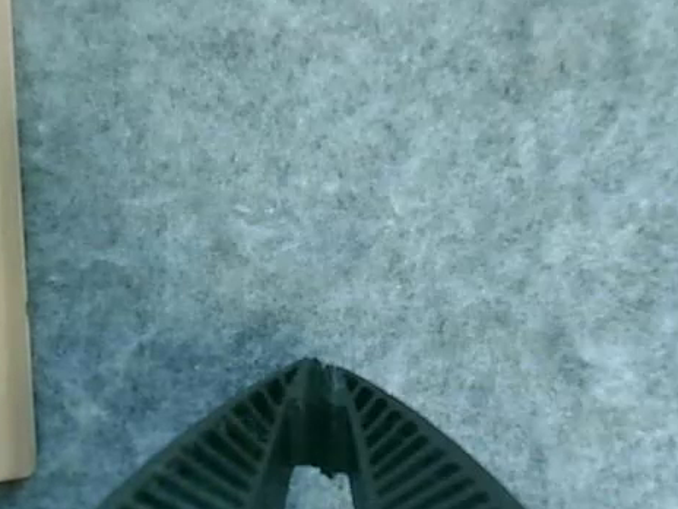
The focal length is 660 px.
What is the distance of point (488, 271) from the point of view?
14.0 cm

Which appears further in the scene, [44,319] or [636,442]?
[44,319]

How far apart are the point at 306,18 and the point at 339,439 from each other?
0.098 m

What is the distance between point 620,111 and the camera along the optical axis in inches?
5.62

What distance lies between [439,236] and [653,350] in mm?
50

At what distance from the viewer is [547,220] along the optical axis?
0.141 m

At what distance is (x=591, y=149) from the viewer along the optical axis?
0.142 metres

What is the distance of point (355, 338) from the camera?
14.1 cm

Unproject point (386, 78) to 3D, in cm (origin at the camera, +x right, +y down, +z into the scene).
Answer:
(1.1, -4.0, 15.1)

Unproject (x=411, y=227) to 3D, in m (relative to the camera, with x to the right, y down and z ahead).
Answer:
(0.016, -0.006, 0.144)

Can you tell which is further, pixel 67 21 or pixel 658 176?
pixel 67 21

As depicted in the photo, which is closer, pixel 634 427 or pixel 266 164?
pixel 634 427

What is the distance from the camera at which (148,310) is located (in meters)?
0.148

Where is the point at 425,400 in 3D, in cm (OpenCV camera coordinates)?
(1.8, 3.0, 13.7)

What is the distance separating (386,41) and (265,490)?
10.3cm

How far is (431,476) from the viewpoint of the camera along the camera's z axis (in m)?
0.095

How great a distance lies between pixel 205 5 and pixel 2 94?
0.168 ft

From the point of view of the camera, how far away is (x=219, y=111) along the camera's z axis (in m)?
0.155

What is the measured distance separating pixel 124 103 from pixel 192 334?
0.189 ft

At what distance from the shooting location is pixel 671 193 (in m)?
0.138

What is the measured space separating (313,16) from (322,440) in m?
0.097
